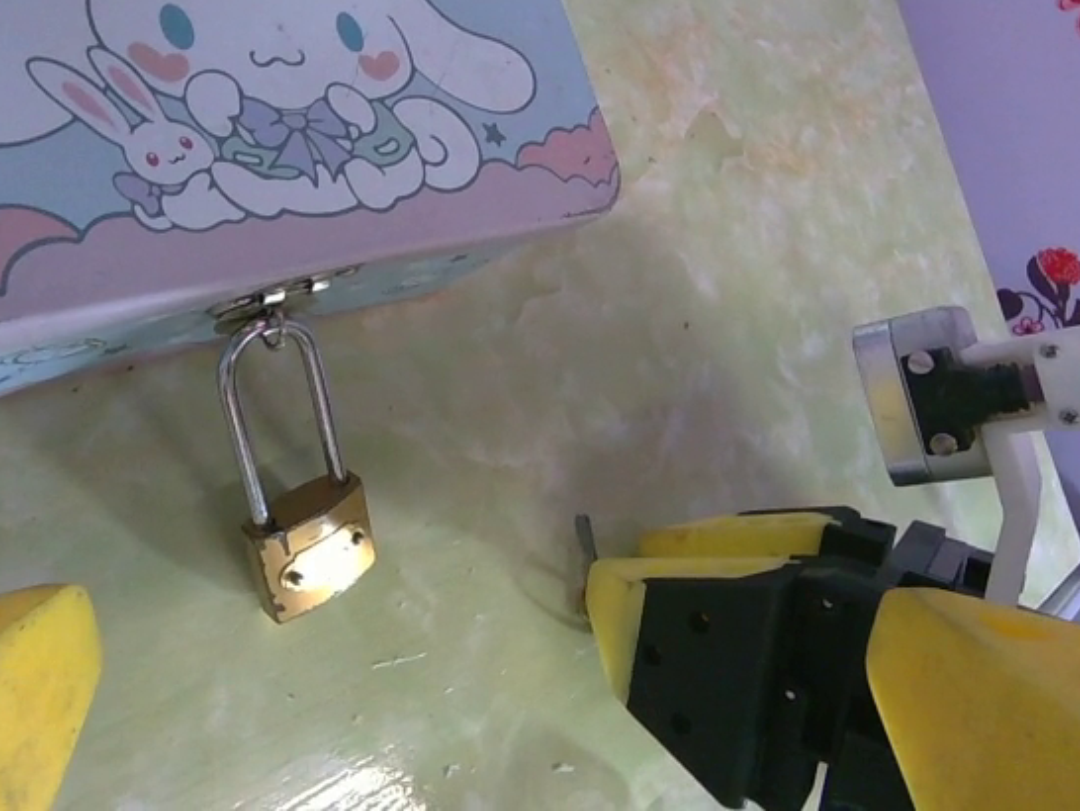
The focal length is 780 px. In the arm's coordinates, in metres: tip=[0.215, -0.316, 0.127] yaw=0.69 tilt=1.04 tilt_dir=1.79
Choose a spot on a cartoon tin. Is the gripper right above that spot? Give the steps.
Cartoon tin: pixel (139, 121)
Going straight down, the gripper lands at: (190, 598)
Error right in the image ≈ -0.043 m
Error up in the image ≈ 0.069 m
Image right, in the arm's axes = (cos(yaw), sin(yaw)) = (cos(0.69), sin(0.69)) = (0.771, 0.637)
Image up, in the arm's axes = (-sin(yaw), cos(yaw)) = (-0.637, 0.771)
Move = error right * image right + error up * image up = -0.043 * (0.771, 0.637) + 0.069 * (-0.637, 0.771) = (-0.077, 0.026) m
New position = tip + move = (0.215, -0.316) + (-0.077, 0.026) = (0.138, -0.290) m
Distance to move = sqrt((-0.077)^2 + 0.026^2) = 0.081 m
Lined up (within 0.02 m)? 0.081 >= 0.02, so no
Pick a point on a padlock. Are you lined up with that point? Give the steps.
Padlock: pixel (309, 544)
Going straight down, the gripper lands at: (190, 598)
Error right in the image ≈ 0.019 m
Error up in the image ≈ 0.013 m
Image right, in the arm's axes = (cos(yaw), sin(yaw)) = (cos(0.69), sin(0.69)) = (0.771, 0.637)
Image up, in the arm's axes = (-sin(yaw), cos(yaw)) = (-0.637, 0.771)
Move = error right * image right + error up * image up = 0.019 * (0.771, 0.637) + 0.013 * (-0.637, 0.771) = (0.006, 0.022) m
New position = tip + move = (0.215, -0.316) + (0.006, 0.022) = (0.221, -0.294) m
Distance to move = sqrt(0.006^2 + 0.022^2) = 0.023 m
Lined up (within 0.02 m)? 0.023 >= 0.02, so no
